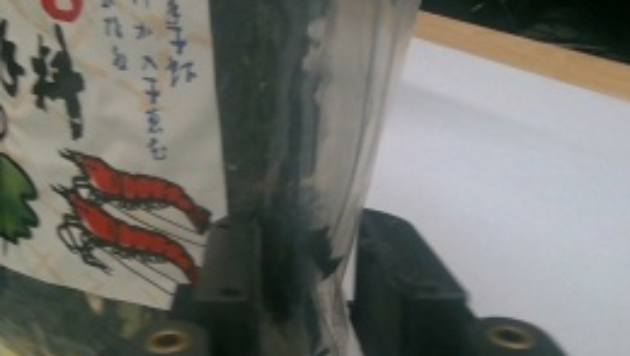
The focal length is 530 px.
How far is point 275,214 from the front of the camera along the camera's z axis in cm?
10.2

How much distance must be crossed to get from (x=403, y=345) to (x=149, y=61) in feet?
0.228

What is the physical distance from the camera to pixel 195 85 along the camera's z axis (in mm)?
99

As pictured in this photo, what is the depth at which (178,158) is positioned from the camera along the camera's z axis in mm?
112

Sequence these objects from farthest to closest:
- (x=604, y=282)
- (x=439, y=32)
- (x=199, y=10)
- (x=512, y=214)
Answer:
(x=439, y=32), (x=512, y=214), (x=604, y=282), (x=199, y=10)

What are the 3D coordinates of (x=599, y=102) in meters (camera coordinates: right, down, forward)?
(0.204, -0.053, 0.408)

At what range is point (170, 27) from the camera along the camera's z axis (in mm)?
96

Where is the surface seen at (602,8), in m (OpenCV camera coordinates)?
(0.891, -0.527, 1.788)

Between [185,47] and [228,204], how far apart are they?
3.3 centimetres

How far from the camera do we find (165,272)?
0.128 metres

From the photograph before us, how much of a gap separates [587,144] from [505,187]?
0.076 meters

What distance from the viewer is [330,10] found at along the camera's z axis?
87 millimetres

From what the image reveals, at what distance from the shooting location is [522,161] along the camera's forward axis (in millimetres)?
358

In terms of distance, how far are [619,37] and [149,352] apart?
2002 mm

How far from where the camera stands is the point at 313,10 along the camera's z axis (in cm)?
8.7

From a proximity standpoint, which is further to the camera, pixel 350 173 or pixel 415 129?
pixel 415 129

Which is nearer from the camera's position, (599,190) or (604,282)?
(604,282)

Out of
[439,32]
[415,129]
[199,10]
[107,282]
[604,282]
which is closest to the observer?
[199,10]

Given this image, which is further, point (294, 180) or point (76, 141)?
point (76, 141)

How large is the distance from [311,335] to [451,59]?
40.6 cm

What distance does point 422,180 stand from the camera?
1.139 ft

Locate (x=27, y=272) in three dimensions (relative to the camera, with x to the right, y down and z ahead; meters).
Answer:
(-0.091, 0.030, 0.156)
